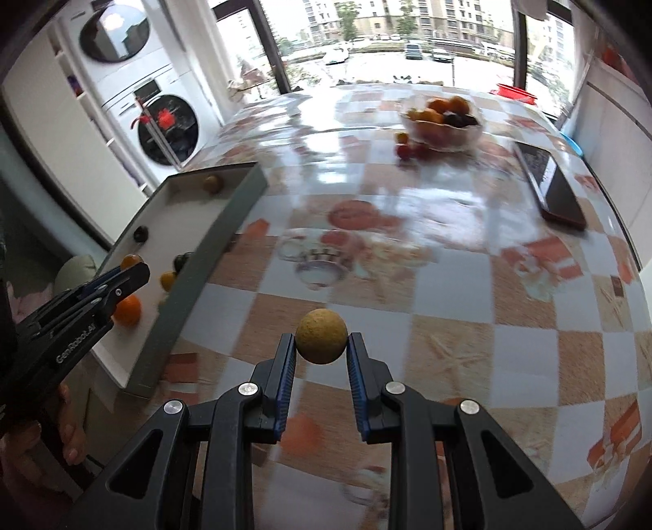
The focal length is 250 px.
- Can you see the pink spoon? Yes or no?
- No
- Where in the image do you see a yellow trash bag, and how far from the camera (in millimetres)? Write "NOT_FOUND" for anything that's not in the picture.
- NOT_FOUND
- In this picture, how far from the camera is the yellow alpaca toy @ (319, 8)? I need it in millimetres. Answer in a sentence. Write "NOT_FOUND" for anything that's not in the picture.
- NOT_FOUND
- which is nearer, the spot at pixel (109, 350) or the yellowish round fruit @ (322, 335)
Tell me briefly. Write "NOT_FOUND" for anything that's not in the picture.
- Should be the yellowish round fruit @ (322, 335).
